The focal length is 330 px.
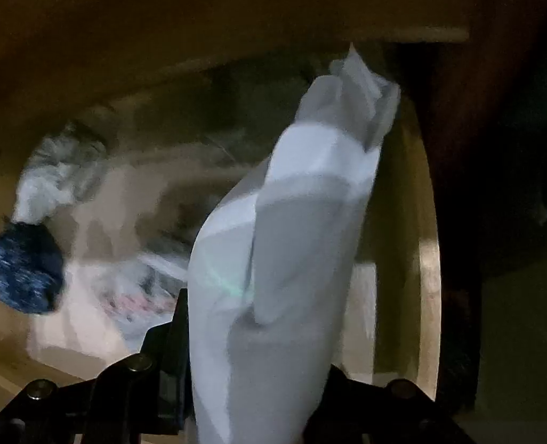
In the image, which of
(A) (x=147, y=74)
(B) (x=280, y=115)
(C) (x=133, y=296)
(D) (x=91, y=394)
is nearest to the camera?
(D) (x=91, y=394)

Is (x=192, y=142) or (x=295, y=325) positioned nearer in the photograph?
(x=295, y=325)

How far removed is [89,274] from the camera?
257mm

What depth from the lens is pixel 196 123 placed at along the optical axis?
0.860ft

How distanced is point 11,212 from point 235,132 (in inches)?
9.37

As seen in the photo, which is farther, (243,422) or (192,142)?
(192,142)

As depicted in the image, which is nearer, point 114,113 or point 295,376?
point 295,376

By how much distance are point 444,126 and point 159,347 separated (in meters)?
0.155

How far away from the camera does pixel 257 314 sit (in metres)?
0.067

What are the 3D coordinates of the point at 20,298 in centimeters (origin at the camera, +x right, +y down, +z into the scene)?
(-22.5, 7.3, 22.8)

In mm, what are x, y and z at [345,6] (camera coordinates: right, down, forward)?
(22, -58, 75)

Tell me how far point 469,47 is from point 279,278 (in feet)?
0.330

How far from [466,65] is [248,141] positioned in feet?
0.576

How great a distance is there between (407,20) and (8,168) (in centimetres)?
35.0

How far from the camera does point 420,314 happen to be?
0.431ft

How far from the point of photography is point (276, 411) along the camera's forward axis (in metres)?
0.063

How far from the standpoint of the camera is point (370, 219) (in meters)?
0.212

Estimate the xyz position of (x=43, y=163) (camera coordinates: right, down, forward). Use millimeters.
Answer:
(-211, -55, 248)

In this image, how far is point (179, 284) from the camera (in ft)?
0.646

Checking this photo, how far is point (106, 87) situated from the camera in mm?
105

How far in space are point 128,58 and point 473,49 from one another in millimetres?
118

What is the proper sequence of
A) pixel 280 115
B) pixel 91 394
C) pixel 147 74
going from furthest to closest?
pixel 280 115
pixel 147 74
pixel 91 394

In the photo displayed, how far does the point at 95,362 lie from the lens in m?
0.236
